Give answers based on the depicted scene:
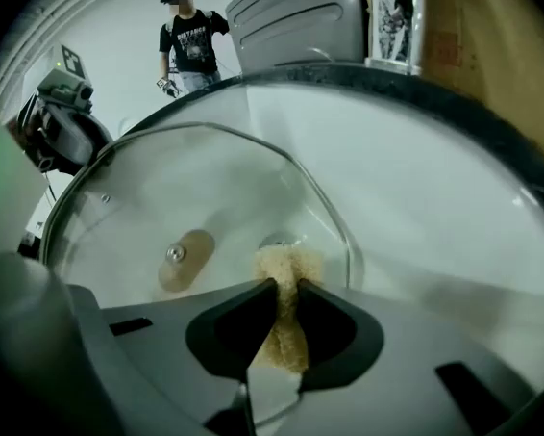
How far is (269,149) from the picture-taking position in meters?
0.22

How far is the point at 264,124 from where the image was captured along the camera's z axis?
19.9 centimetres

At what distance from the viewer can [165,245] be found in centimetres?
18.2

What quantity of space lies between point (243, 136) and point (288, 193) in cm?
13.3

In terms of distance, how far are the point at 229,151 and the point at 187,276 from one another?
192 mm

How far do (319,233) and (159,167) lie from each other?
10.37 inches

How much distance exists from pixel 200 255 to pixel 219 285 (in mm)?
45

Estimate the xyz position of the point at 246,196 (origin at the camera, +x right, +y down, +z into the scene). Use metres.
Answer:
(-0.037, -0.031, 0.211)

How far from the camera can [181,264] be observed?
0.401 feet

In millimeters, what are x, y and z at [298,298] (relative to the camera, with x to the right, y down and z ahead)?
(18, 59, 98)

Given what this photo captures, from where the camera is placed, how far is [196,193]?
0.689 ft

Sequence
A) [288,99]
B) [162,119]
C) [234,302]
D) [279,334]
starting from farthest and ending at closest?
1. [162,119]
2. [288,99]
3. [279,334]
4. [234,302]

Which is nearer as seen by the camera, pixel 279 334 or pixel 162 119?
pixel 279 334

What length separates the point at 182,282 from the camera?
5.06 inches

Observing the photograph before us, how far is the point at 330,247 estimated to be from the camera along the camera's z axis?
0.15m

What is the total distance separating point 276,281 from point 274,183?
5.79 inches

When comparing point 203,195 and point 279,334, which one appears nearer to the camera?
point 279,334

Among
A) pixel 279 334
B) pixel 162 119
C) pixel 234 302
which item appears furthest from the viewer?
pixel 162 119

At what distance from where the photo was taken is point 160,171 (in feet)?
0.67

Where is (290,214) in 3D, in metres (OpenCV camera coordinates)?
(0.025, -0.005, 0.192)

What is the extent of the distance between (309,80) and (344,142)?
5.8cm

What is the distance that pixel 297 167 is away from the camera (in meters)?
0.17

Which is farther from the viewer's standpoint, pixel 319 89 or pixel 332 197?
pixel 332 197
